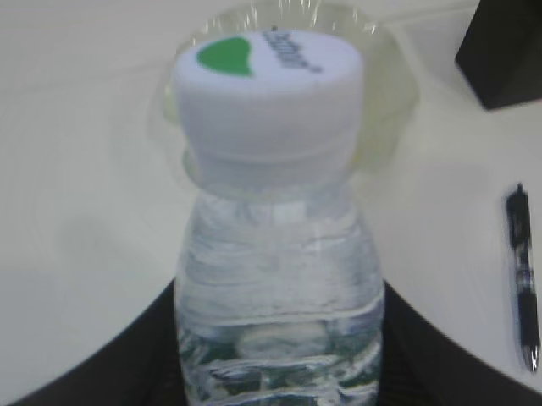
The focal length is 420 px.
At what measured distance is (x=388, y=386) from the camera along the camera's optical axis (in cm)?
8.9

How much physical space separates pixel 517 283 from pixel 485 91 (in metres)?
0.185

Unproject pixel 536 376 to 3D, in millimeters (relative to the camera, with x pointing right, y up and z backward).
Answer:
(182, -130, -288)

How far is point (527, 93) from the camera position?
39.5 cm

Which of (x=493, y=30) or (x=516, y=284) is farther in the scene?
(x=493, y=30)

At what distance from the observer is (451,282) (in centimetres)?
32.4

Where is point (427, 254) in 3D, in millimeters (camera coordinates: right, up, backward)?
(125, -53, -336)

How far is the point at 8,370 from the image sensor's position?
1.000 ft

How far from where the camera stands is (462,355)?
0.077 metres

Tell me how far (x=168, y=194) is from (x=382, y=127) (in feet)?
0.650

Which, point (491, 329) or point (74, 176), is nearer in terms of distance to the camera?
point (491, 329)

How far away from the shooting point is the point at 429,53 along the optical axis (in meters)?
0.447

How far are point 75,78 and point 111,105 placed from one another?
0.196 ft

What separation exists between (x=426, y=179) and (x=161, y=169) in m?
0.241

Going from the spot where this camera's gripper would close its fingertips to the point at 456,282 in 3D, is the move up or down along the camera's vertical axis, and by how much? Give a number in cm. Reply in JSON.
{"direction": "down", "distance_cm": 4.0}

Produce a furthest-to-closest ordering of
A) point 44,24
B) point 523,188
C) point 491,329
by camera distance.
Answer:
point 44,24, point 523,188, point 491,329

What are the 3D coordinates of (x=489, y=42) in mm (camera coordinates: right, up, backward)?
(197, 132, -380)

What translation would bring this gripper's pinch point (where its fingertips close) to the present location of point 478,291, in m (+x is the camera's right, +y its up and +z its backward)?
(0.155, -0.046, -0.199)

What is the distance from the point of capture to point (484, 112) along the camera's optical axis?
1.330ft

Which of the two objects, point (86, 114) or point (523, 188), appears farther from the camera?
point (86, 114)

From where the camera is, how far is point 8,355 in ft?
1.018

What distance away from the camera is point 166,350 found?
0.265 ft

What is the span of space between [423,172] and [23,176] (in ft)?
1.208

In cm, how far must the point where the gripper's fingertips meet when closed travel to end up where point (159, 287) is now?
23.5

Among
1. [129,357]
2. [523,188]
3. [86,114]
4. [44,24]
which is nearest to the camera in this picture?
[129,357]

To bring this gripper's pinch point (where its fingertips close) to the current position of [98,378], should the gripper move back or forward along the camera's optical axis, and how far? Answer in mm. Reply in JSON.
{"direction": "back", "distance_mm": 52}

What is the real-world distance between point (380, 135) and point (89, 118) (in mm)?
286
